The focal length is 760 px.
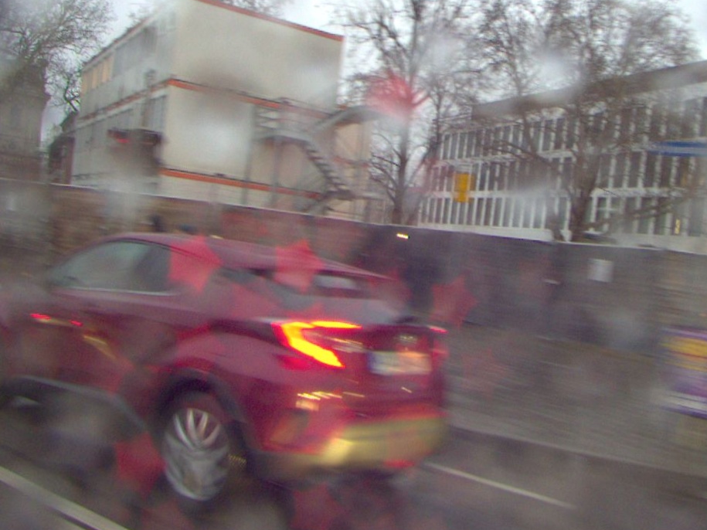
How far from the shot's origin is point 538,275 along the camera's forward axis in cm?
1659

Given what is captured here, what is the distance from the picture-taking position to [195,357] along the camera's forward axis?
14.6 ft

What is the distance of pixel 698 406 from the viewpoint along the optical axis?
24.9 feet

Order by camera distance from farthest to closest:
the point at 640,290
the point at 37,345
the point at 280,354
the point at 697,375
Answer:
the point at 640,290, the point at 697,375, the point at 37,345, the point at 280,354

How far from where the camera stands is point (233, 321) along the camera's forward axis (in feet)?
14.2

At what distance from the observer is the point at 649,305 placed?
48.8ft

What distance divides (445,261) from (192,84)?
11.6 m

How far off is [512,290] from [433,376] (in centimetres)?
1296

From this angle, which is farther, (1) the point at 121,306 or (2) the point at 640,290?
(2) the point at 640,290

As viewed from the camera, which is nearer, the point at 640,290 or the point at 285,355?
the point at 285,355

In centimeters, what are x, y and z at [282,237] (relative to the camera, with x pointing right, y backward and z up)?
(-177, -1949, 67)

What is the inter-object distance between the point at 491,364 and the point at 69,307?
8.26 metres

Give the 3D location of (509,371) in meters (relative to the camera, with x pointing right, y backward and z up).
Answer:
(2.42, -11.66, -1.58)

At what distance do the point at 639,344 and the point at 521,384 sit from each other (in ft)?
18.0

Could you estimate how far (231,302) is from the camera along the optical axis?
4410 mm

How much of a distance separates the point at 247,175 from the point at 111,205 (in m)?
9.14

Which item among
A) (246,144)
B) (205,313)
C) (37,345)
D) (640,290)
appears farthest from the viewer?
(246,144)

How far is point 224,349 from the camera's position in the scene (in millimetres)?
4237

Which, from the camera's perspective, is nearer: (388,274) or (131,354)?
(131,354)

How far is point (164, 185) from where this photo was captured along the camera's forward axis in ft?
83.2

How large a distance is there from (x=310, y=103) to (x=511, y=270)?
42.1ft

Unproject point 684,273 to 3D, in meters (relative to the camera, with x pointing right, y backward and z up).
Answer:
(6.47, -14.43, -0.16)

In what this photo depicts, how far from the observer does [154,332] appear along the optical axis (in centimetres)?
464
